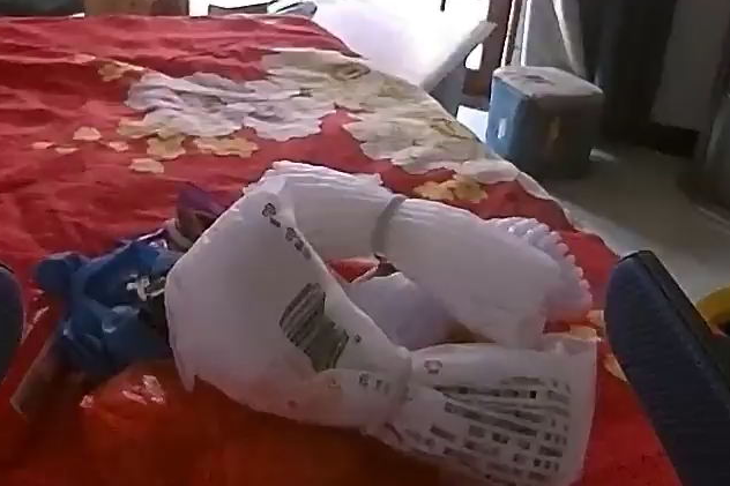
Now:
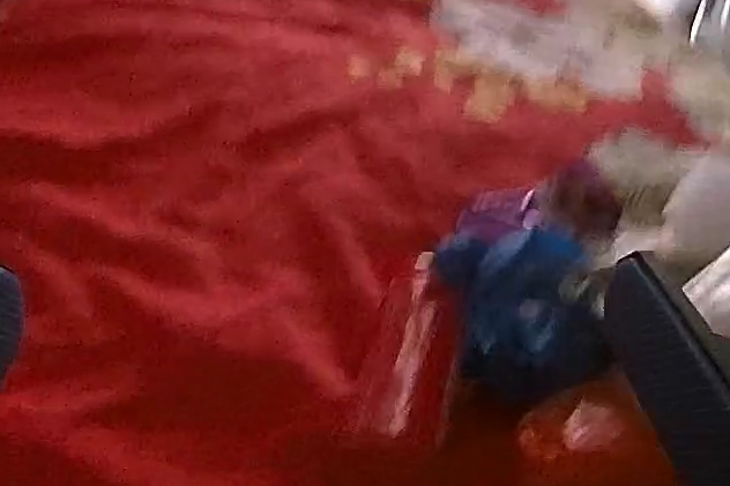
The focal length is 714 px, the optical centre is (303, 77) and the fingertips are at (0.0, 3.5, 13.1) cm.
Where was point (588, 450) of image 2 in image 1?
[133, 412]
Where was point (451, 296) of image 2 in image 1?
[54, 302]
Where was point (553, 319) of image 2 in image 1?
[132, 313]
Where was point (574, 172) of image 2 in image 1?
[194, 201]
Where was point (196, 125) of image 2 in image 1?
out of view
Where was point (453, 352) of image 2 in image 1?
[47, 344]
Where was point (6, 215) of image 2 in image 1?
out of view
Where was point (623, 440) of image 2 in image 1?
[163, 403]
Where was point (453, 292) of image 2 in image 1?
[55, 299]
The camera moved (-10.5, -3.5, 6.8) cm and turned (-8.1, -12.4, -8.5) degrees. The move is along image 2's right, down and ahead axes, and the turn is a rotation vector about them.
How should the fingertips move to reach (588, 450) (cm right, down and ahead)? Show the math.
Match in image 1: (133, 412)
Lens distortion: too large to triangulate
Depth ≈ 16.9 cm
Right of the camera ≈ 8.0 cm
Down from the camera ≈ 10.5 cm
From the fingertips = (right, down, depth) - fingertips = (8.0, 10.5, 16.9) - (0.0, 3.5, 13.1) = (8.0, 7.0, 3.8) cm
Between the fingers? no
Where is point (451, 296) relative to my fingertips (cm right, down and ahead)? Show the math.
Match in image 1: (54, 302)
Lens distortion: too large to triangulate
Depth ≈ 24.2 cm
Right of the camera ≈ 5.3 cm
Down from the camera ≈ 7.8 cm
From the fingertips = (right, down, depth) - fingertips = (5.3, 7.8, 24.2) - (0.0, 3.5, 13.1) = (5.3, 4.3, 11.1) cm
Between the fingers? no
